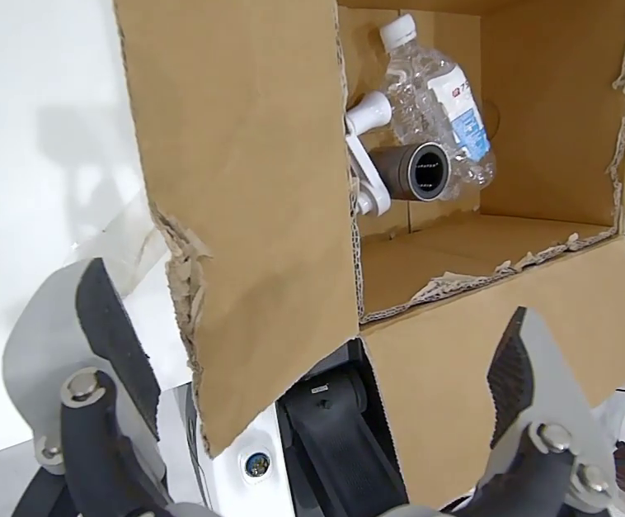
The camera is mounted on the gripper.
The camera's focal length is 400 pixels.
Please report the distance between the lens and pixel (613, 262).
34.6 cm
Give me the depth of pixel (109, 192).
29.8 cm
Relative to the camera, is pixel (580, 410) farther off than pixel (529, 276)?
No
Checking: how far is pixel (613, 262) from pixel (580, 410)?
33.4 cm
Estimate depth: pixel (42, 150).
27.2 cm
pixel (18, 478) or pixel (575, 166) nearer to camera
Pixel (575, 166)
